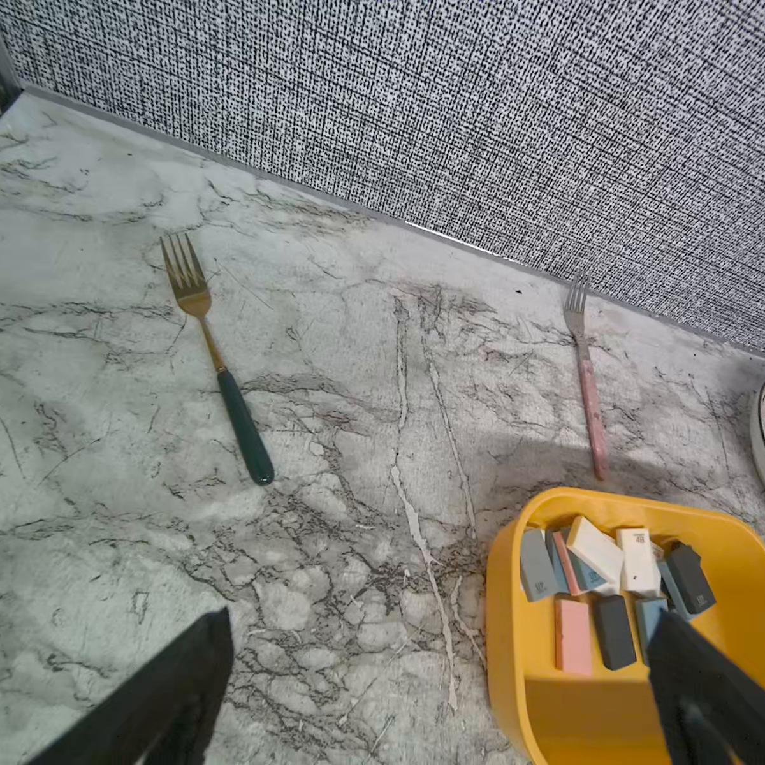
Q1. What do the fingertips have to move, sideways, up/down and forward/back, to reach the green-handled fork @ x=185, y=275? A rough figure will do.
A1. left 0.19 metres, then up 0.01 metres, then forward 0.26 metres

Q2. How far off are the gripper fingertips from the pink-handled fork @ x=572, y=309? A rough figure will do.
A2. ~0.42 metres

Q3. Distance from the jaw tips to the dark grey eraser @ x=539, y=582 along the approach axis? A rough figure will do.
A3. ~0.15 metres

Q4. Say whether the arm needs to shift left or right to align with the dark grey eraser @ x=539, y=582.
A4. right

